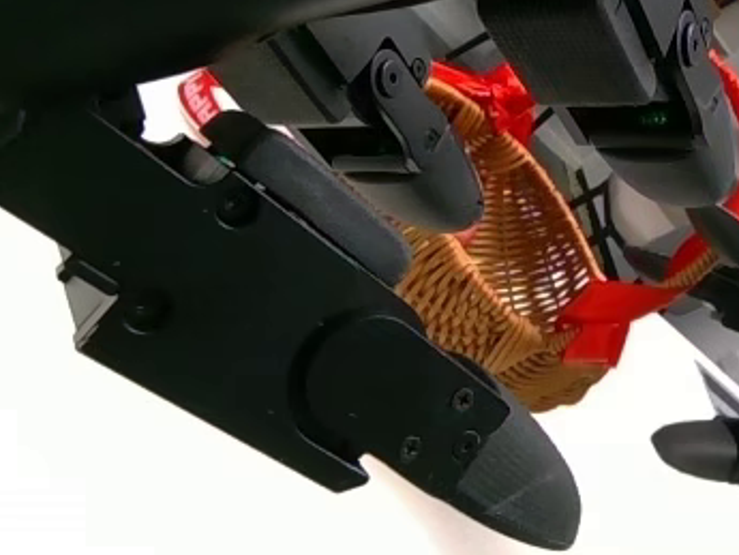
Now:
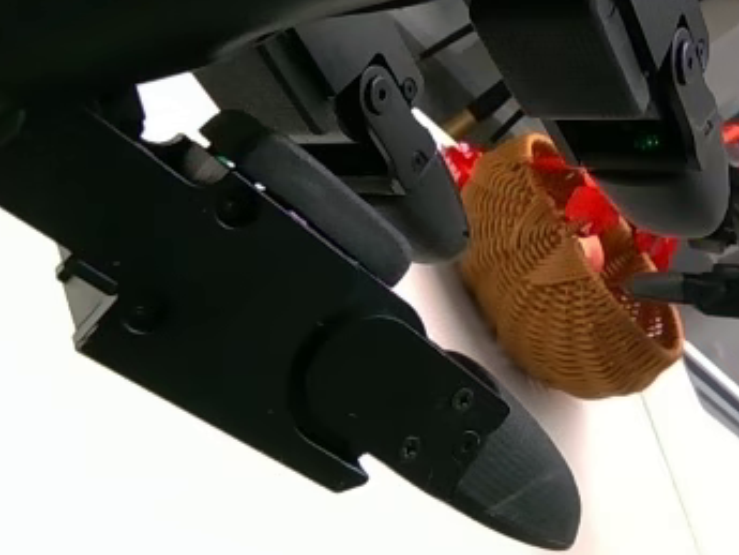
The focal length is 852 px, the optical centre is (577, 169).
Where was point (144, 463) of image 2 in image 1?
[142, 516]
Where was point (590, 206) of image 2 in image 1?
hidden
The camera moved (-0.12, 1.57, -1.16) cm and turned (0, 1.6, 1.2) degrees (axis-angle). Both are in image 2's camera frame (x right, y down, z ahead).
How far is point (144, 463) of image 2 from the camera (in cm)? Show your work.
In image 1: (142, 516)
Lens distortion: small
With the camera's turn undone = (142, 516) rotated by (0, -1.6, -1.2) degrees = (119, 531)
Parallax in y = 531 − 463 = 68 px
Pixels from centre = 531 − 169 = 362 px
Depth = (focal length × move down − pixels from centre × move ahead) ÷ parallax = (852 × 1.57 − 362 × (-1.16)) ÷ 68 = (1337.64 − (-419.92)) ÷ 68 = 1757.56 ÷ 68 = 25.8 cm
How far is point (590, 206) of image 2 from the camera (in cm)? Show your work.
In image 1: hidden, so can't triangulate
Depth by eye ≈ 56.4 cm
